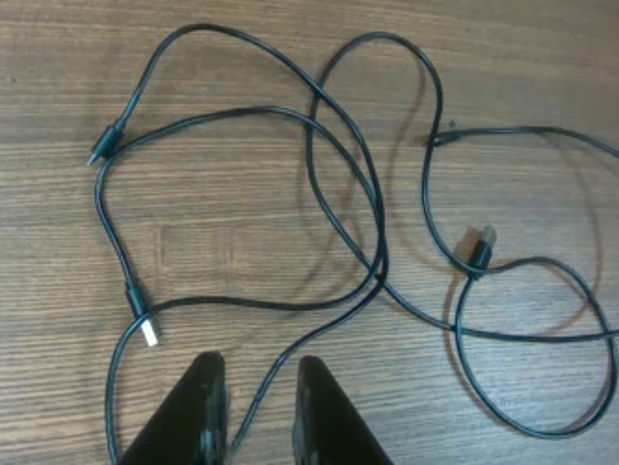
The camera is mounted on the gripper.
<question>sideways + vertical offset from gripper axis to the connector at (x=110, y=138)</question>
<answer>It's 78 millimeters to the left and 46 millimeters down in the gripper's frame.</answer>
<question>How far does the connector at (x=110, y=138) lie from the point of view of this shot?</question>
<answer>302 millimeters from the camera.</answer>
